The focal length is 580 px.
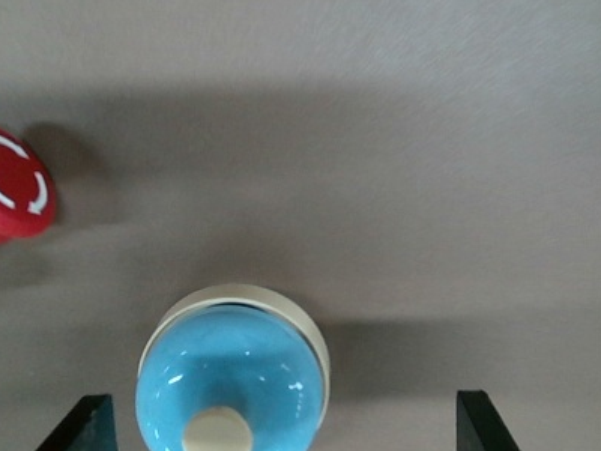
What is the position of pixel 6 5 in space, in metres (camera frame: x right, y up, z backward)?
(-0.092, 0.069, -0.181)

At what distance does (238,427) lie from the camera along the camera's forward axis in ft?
0.550

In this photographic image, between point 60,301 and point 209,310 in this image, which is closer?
point 209,310

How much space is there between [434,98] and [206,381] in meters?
0.110

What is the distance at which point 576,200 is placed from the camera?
0.612 ft

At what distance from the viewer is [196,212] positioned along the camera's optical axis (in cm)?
19.5

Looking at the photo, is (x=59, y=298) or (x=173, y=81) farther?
(x=59, y=298)

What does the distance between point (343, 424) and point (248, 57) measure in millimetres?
131

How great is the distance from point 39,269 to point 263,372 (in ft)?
0.290

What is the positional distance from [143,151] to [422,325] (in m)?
0.110

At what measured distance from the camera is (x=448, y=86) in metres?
0.180

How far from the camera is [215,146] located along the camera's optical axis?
0.189 metres

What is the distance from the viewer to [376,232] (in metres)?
0.193

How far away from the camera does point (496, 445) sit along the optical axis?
0.121 m

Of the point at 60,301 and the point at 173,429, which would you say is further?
the point at 60,301

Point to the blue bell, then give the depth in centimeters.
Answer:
(232, 391), 17.1 centimeters

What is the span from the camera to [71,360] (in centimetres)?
21.0

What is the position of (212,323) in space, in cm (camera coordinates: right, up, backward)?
(-2.6, -2.9, -17.8)
